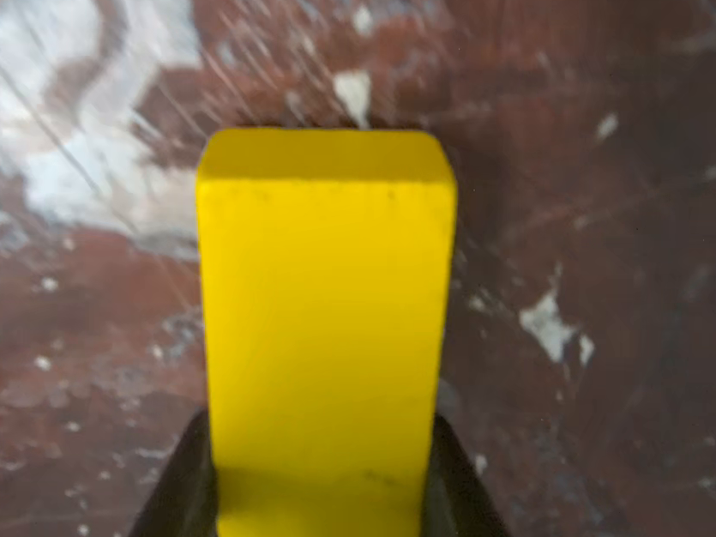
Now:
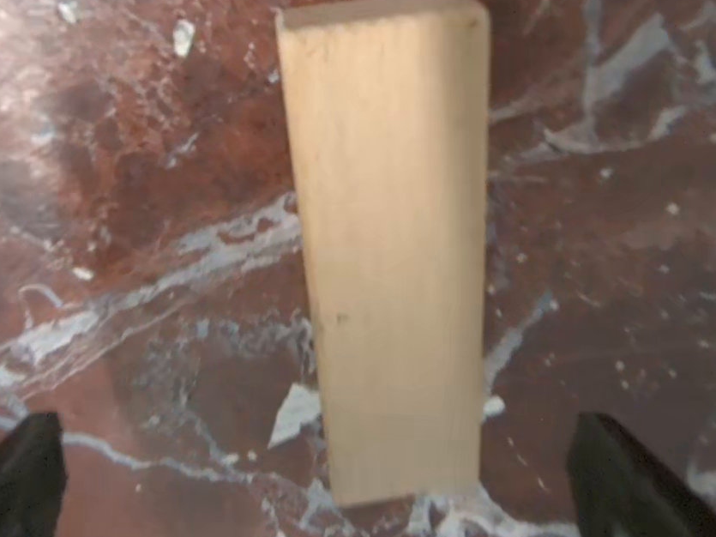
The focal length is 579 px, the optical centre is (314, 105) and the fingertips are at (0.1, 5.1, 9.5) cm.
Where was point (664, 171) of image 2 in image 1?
[5, 323]
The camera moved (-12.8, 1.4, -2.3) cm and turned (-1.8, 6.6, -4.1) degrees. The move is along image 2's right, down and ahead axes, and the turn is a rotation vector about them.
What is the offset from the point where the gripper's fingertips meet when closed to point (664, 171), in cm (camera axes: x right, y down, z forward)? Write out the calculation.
Match in image 1: (5, 323)
Lens distortion: small
With the camera's turn undone = (5, 323) rotated by (1.8, -6.6, 4.1) degrees = (-98, 291)
Disparity in x = -98 - 664 = -762 px
Pixels from centre = -98 - 314 = -412 px
Depth = (focal length · move right - pixels from centre · move ahead) / disparity = (579 · (-12.8) - (-412) · (-2.3)) / (-762) = (-7411.2 - 947.6) / (-762) = -8358.8 / (-762) = 11.0 cm
Right of the camera = (x - centre x) · depth / focal length = (664 - 314) · 11.0 / 579 = 6.6 cm
Down from the camera = (y - centre y) · depth / focal length = (171 - 105) · 11.0 / 579 = 1.3 cm
Offset = (right, down, depth) - fingertips = (6.6, 1.3, 11.0) - (0.1, 5.1, 9.5) = (6.5, -3.8, 1.5) cm
Is that point where the fingertips would close? no
